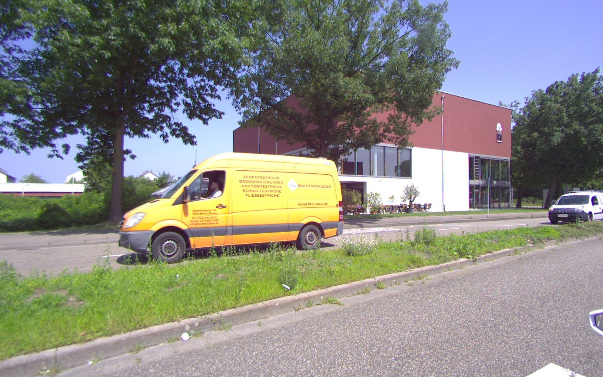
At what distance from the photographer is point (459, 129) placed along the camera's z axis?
4041 centimetres

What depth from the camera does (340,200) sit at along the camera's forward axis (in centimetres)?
923

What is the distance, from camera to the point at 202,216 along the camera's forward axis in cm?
725

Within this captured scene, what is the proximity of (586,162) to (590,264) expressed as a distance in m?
43.5

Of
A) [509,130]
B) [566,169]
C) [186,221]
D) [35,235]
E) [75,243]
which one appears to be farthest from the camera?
[509,130]

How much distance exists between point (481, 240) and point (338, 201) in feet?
12.6

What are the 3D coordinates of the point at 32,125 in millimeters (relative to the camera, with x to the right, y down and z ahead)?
(-10932, -2536, 12464)

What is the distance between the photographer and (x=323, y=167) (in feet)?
29.9

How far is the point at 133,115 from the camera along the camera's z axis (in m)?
16.6

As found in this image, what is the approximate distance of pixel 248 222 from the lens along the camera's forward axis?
7.78m

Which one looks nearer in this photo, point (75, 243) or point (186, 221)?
point (186, 221)

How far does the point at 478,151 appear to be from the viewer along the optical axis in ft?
139

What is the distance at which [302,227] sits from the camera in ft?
28.1

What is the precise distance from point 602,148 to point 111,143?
47616mm

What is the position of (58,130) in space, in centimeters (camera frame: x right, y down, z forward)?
(-1013, -238, 1275)

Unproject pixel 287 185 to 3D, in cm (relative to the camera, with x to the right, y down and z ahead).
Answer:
(-44, -15, 839)

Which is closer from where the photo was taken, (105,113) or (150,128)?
(105,113)

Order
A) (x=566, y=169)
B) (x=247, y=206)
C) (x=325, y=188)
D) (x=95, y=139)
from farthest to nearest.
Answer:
(x=566, y=169) → (x=95, y=139) → (x=325, y=188) → (x=247, y=206)

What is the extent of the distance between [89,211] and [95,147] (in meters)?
6.06

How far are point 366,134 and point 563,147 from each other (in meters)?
28.9

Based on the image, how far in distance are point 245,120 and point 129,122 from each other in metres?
6.97

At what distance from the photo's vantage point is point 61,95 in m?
12.0

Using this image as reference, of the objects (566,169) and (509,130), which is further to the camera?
(509,130)
